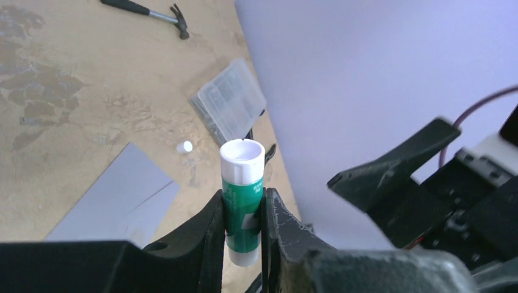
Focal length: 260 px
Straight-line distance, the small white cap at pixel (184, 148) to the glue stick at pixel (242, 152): three hundred sixty millimetres.
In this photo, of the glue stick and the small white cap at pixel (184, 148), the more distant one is the small white cap.
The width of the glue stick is sixteen millimetres.
